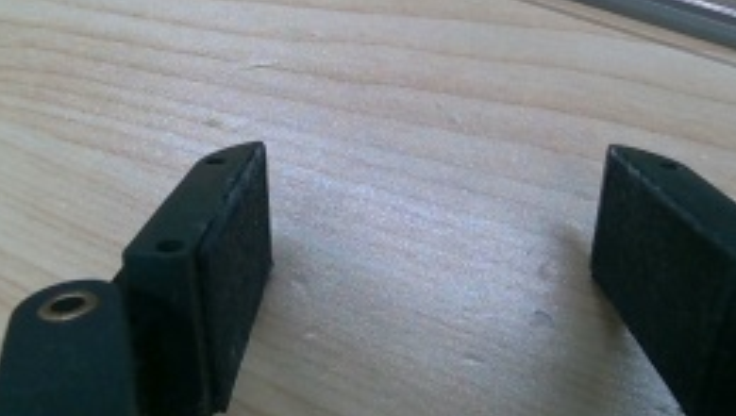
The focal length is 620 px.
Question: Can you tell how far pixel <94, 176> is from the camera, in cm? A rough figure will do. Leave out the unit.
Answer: 12

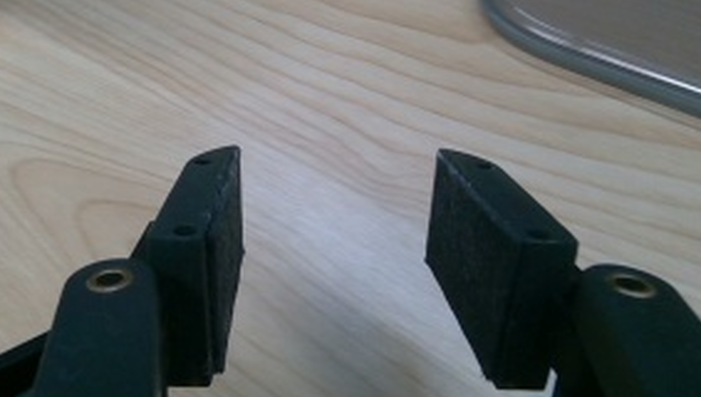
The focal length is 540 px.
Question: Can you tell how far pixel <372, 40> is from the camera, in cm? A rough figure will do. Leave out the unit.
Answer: 18

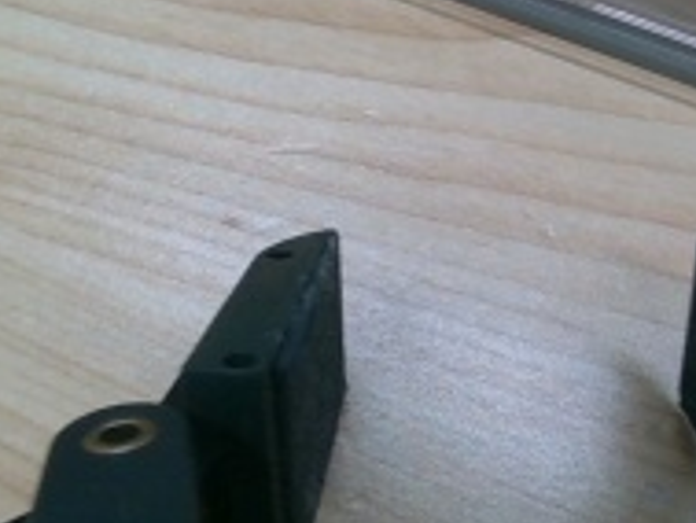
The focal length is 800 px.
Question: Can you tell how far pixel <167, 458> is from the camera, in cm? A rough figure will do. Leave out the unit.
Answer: 6

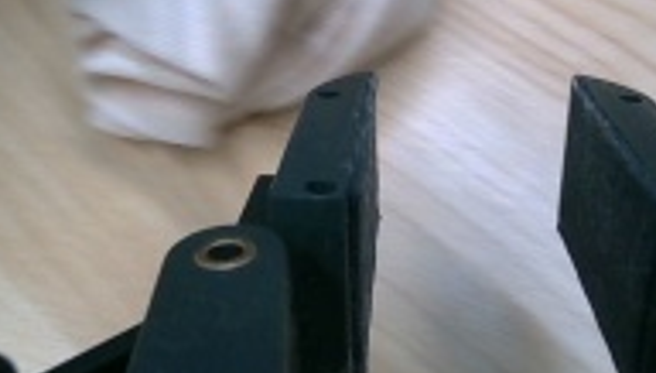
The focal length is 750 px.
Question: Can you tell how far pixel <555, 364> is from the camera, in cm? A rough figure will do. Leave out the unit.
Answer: 12

